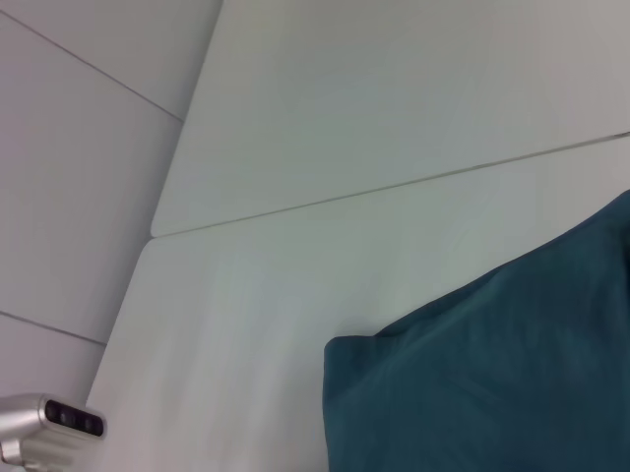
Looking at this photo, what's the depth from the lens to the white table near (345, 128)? 64.0 centimetres
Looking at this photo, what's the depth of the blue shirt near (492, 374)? 39.9 centimetres
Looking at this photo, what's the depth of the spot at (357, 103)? 63.9 centimetres
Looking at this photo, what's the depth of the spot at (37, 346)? 81.2 centimetres
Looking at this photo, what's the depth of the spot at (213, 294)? 69.9 centimetres
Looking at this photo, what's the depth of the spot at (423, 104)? 56.3 centimetres
